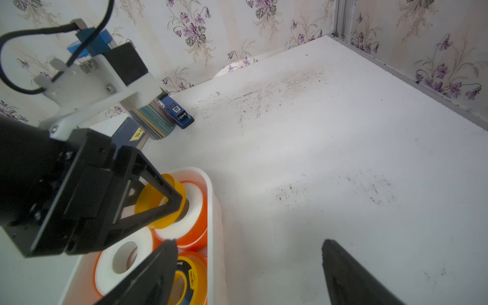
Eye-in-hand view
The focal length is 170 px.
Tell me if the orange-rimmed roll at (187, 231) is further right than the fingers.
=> No
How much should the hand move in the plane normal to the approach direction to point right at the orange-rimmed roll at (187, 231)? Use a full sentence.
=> The gripper should go 2.6 inches to the left and 2.9 inches down.
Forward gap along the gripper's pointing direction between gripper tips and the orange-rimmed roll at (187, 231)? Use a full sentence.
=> Moving straight along its axis, the tool tip reaches the level of the orange-rimmed roll at (187, 231) after 2.8 inches.
